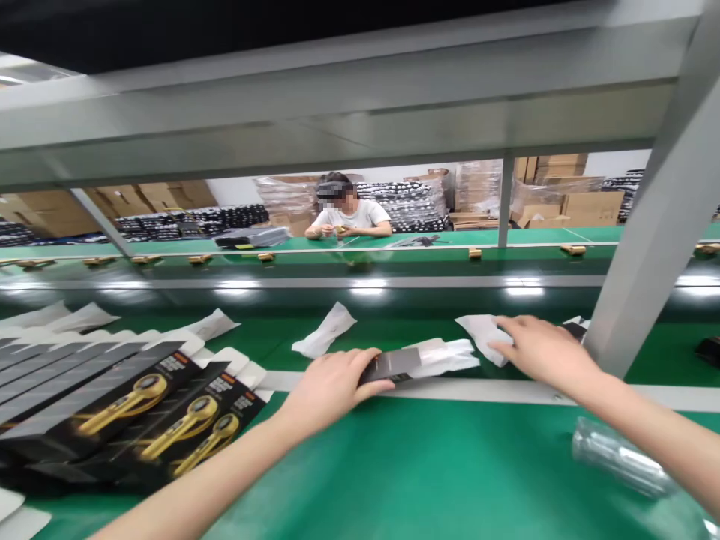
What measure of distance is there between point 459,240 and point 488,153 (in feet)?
1.649

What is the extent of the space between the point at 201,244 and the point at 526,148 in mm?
1708

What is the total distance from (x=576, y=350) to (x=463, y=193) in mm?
4975

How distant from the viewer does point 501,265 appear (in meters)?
1.027

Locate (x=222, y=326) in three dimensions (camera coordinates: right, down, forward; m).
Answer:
(-0.292, 0.170, 0.659)

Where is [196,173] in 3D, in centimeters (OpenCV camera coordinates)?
(-63.0, -52.7, 119.8)

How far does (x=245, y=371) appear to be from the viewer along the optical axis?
1.484ft

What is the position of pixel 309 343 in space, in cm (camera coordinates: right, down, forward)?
(-8.3, 17.8, 48.1)

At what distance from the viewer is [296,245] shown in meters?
1.565

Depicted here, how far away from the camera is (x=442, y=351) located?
0.317m

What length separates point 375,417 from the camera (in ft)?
1.078

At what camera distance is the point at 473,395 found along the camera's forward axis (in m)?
0.299

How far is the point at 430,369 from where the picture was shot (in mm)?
317

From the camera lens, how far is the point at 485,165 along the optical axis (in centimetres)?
411.3

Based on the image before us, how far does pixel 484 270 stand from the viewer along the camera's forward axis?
1.107 meters
